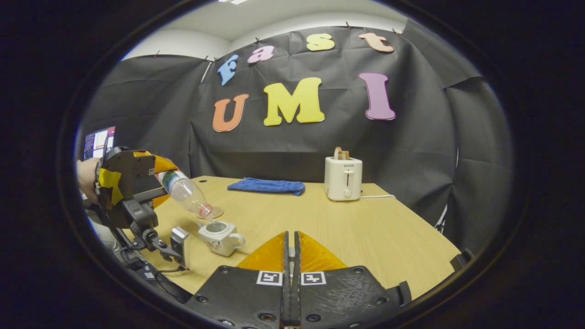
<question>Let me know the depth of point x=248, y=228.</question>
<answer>about 35.1 cm</answer>
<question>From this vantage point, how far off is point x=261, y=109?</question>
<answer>about 85.8 cm</answer>
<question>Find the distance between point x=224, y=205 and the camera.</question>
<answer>about 49.8 cm</answer>
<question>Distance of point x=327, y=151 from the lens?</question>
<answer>about 74.9 cm</answer>
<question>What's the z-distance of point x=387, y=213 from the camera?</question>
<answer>about 39.3 cm</answer>
